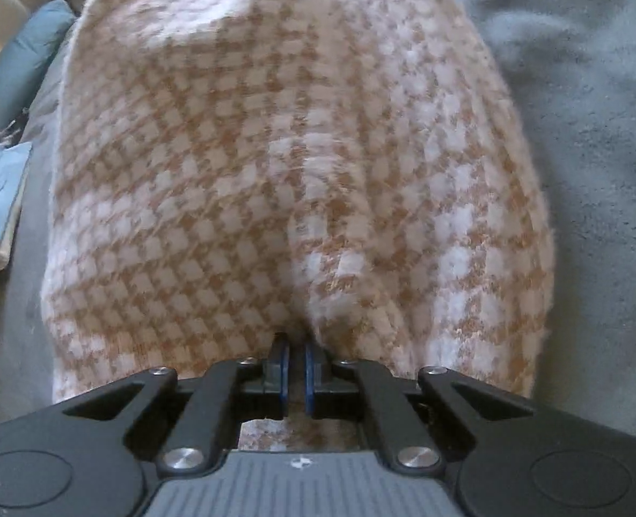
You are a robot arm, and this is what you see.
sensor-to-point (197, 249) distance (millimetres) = 131
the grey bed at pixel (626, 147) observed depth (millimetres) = 147
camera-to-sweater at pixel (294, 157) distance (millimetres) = 123
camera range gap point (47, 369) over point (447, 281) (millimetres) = 199
